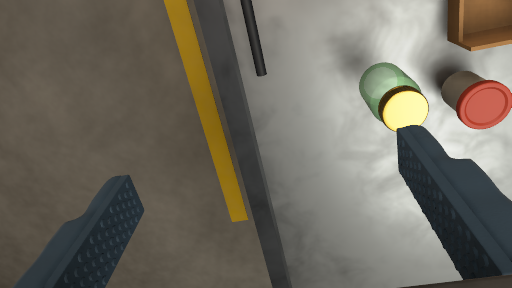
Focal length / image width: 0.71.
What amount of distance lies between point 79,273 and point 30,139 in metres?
1.530

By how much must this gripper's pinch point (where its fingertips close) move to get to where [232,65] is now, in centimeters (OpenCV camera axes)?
(-2.8, -9.8, 24.7)

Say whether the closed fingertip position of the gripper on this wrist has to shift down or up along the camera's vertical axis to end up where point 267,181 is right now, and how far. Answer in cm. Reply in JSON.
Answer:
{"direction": "down", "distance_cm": 4.0}

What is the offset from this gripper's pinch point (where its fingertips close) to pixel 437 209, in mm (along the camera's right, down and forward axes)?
(51, 7, -46)

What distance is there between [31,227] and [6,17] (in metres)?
0.896

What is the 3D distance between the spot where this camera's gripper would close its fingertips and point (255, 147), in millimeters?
297

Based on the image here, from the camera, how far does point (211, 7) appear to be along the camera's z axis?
0.375 m

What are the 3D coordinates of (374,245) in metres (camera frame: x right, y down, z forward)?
(0.176, 0.151, 0.544)

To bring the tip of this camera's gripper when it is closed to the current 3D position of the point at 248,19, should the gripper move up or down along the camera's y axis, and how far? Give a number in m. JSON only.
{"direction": "up", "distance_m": 0.146}

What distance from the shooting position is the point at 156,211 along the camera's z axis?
5.046 feet

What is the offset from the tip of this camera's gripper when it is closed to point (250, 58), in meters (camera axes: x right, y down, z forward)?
(-0.009, -0.112, 0.273)

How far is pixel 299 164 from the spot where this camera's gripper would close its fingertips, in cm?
33.9

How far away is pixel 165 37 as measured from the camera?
3.974ft

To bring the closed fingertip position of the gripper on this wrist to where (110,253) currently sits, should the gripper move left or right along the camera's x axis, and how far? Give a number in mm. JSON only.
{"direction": "left", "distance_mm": 55}

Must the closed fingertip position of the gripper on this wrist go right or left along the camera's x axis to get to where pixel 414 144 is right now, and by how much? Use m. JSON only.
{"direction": "right", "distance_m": 0.053}

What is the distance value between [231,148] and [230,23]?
99.1 centimetres

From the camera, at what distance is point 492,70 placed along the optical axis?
42.1 centimetres

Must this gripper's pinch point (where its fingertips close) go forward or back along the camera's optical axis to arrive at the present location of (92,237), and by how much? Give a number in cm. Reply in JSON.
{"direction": "back", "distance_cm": 3.1}

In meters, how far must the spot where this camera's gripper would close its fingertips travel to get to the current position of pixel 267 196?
0.334

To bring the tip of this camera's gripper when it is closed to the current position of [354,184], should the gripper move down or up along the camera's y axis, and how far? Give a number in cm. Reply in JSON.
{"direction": "down", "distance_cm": 4.3}
